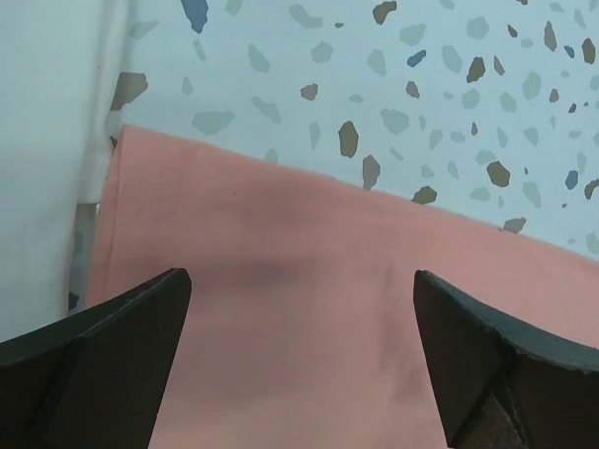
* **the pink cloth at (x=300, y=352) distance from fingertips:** 8.3 cm
